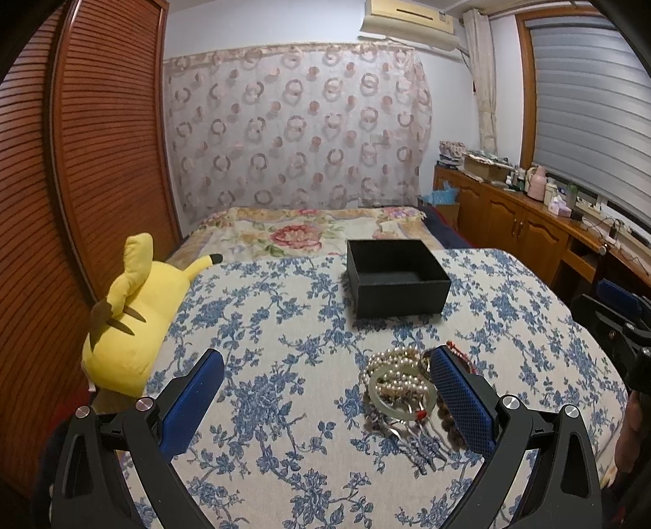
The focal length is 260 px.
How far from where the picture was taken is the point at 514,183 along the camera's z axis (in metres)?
1.476

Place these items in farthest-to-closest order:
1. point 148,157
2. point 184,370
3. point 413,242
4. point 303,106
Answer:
point 303,106 → point 148,157 → point 413,242 → point 184,370

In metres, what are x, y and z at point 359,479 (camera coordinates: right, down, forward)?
(0.028, 0.180, 0.157)

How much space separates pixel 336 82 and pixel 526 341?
2.187m

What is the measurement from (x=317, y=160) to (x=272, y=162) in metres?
0.381

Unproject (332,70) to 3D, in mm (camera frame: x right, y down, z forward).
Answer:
(57, -1613, 1666)

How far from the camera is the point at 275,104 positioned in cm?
176.3

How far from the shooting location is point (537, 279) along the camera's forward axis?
0.401 meters

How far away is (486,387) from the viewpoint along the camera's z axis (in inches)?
2.78

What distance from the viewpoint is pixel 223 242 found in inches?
44.57

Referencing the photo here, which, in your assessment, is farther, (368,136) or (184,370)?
(368,136)

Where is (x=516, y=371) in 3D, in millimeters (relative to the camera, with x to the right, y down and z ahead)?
(240, 131, 232)

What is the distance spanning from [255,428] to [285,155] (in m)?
2.103

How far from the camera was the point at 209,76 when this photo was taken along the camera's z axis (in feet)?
5.014

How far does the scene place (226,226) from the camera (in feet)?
4.210

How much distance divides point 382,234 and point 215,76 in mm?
1872

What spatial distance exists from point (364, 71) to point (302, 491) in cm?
241.1

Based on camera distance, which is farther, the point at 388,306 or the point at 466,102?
the point at 466,102

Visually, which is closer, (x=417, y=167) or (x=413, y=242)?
(x=413, y=242)

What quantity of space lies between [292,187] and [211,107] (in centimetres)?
103.4

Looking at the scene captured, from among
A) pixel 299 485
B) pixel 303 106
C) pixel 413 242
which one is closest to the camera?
pixel 299 485

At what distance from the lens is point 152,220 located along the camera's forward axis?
0.966m

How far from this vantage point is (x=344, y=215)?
4.880ft
